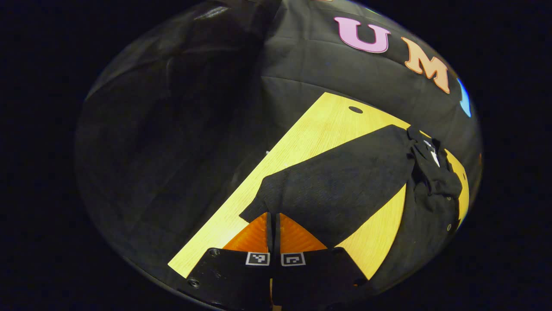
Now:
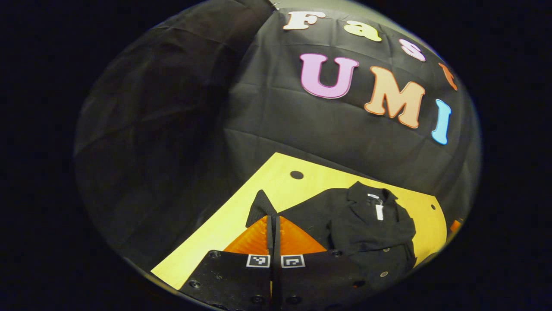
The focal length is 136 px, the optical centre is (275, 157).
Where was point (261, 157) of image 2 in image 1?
[305, 101]
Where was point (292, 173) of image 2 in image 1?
[351, 108]
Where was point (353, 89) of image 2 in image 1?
[391, 48]
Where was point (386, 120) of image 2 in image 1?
[424, 79]
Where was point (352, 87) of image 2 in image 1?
[390, 47]
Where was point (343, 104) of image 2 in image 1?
[384, 58]
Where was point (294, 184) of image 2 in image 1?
[357, 117]
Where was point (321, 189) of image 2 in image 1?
[383, 124]
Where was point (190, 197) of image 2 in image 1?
[229, 148]
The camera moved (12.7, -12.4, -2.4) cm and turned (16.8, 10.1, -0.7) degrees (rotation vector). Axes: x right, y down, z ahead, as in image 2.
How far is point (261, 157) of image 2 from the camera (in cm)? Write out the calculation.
Same point in image 1: (305, 101)
Lens distortion: too large to triangulate
Estimated depth ≈ 88.7 cm
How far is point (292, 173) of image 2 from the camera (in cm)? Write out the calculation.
Same point in image 1: (351, 108)
Lens distortion: too large to triangulate
Estimated depth ≈ 49.2 cm
